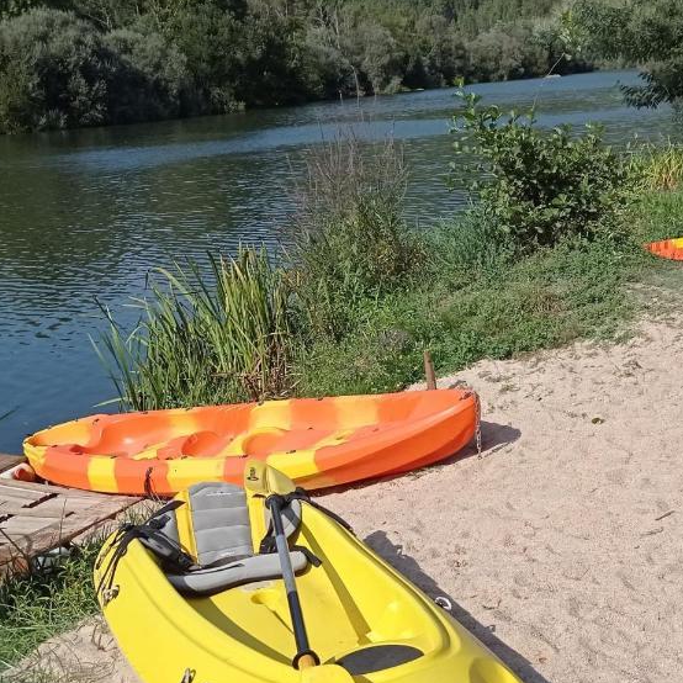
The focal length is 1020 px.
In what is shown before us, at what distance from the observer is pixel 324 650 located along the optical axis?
4.12 m

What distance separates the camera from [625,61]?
53.1 feet

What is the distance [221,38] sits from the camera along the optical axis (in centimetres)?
6369

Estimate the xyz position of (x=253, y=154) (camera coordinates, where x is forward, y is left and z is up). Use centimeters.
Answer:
(3382, 285, 609)

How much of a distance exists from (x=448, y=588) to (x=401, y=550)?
1.85ft

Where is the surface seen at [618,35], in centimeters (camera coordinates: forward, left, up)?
(1554, -425, 471)

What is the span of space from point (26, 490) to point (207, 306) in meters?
2.55

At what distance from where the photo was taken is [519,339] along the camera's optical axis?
8098 mm

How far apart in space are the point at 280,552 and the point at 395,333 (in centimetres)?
454

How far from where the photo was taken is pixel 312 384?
8.43m

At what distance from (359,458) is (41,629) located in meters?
2.15

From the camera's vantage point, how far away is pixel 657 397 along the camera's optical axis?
6898 millimetres

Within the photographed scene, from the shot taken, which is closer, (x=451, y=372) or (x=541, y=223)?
(x=451, y=372)

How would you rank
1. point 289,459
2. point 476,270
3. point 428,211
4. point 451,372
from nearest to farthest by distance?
1. point 289,459
2. point 451,372
3. point 476,270
4. point 428,211

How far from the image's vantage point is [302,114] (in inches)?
2143

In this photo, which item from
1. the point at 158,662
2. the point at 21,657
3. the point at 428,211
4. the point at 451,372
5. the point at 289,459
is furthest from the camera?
the point at 428,211

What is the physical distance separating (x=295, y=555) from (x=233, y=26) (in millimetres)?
65055

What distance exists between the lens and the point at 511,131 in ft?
31.6

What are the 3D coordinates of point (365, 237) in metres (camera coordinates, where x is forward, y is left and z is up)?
(10.30, -0.25, 1.04)

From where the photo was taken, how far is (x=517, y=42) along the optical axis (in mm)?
76326

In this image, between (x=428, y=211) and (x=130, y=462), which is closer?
(x=130, y=462)

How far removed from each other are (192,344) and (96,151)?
32.0 metres

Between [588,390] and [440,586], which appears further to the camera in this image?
[588,390]
